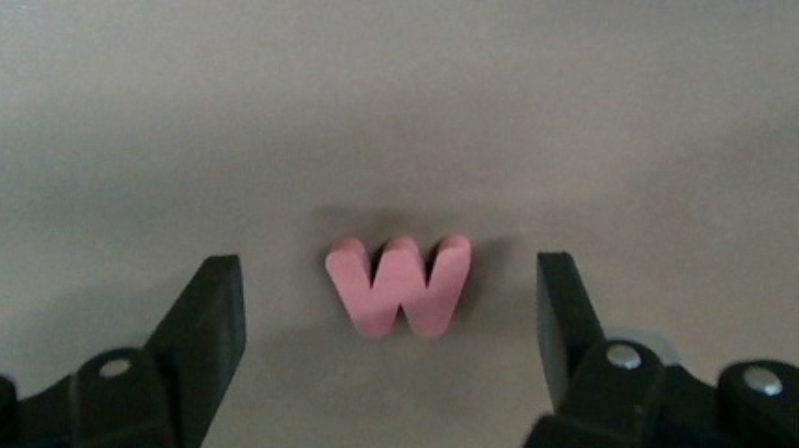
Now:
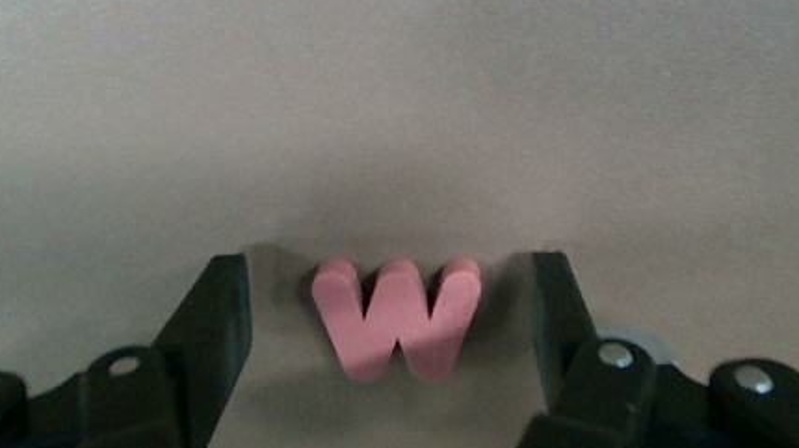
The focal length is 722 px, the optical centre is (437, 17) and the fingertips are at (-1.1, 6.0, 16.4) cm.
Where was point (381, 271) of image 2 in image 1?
[385, 247]
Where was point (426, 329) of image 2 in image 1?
[424, 296]
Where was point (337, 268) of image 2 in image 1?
[345, 243]
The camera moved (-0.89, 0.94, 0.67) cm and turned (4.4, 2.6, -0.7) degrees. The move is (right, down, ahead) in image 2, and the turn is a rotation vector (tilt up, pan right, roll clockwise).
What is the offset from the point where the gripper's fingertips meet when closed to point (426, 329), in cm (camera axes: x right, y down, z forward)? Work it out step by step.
Same point in image 1: (424, 296)
Lens distortion: small
Corrected for the turn = (424, 296) rotated by (-4.4, -2.6, 0.7) degrees = (386, 362)
Parallax in x = 386 − 426 = -40 px
Pixels from centre = 386 − 437 = -51 px
Depth = (focal length × move right − pixels from centre × move ahead) ÷ parallax = (722 × (-0.89) − (-51) × 0.67) ÷ (-40) = (-642.58 − (-34.17)) ÷ (-40) = -608.41 ÷ (-40) = 15.2 cm
Right of the camera = (x − centre x) × depth ÷ focal length = (426 − 437) × 15.2 ÷ 722 = -0.2 cm
Down from the camera = (y − centre y) × depth ÷ focal length = (329 − 17) × 15.2 ÷ 722 = 6.6 cm
From the fingertips = (right, down, depth) − fingertips = (-0.2, 6.6, 15.2) − (-1.1, 6.0, 16.4) = (0.9, 0.6, -1.2) cm
Between the fingers? yes
